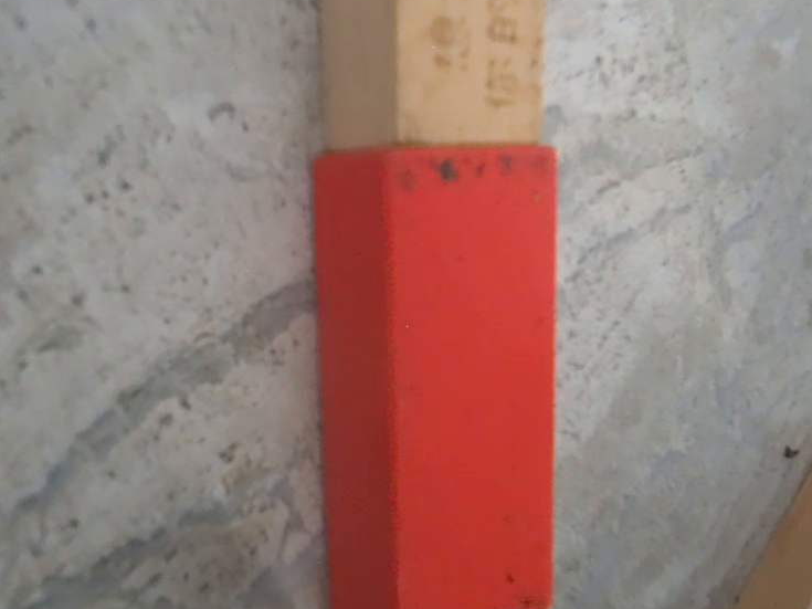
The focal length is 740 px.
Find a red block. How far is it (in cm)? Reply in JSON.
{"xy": [431, 217], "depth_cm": 8.1}
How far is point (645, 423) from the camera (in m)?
0.137
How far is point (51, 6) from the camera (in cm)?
7.1
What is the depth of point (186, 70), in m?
0.080
